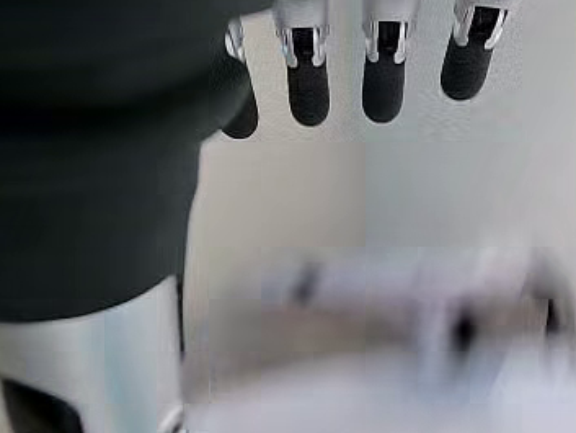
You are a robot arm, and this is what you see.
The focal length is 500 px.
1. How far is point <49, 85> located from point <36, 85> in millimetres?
1
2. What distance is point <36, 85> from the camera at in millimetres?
47
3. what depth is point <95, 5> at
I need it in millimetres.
44
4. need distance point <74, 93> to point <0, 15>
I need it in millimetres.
8
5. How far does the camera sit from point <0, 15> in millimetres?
43
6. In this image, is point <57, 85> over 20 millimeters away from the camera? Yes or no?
yes
